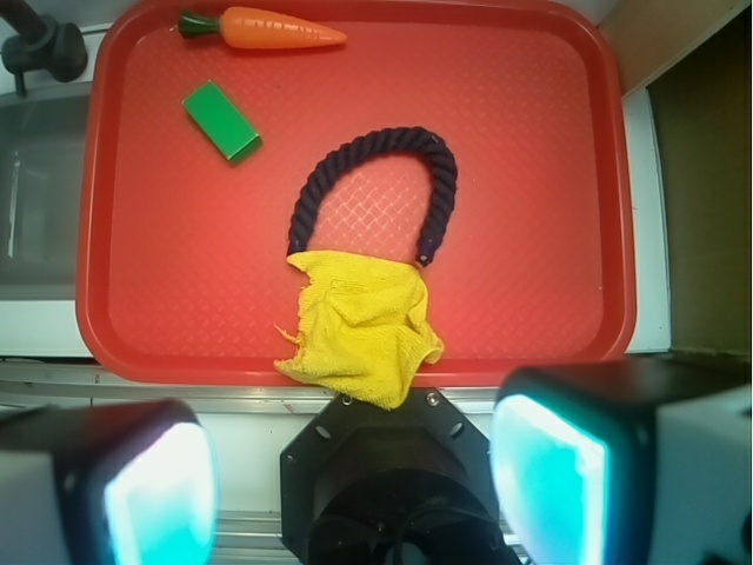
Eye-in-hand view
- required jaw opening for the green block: 0.030 meters
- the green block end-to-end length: 0.063 meters
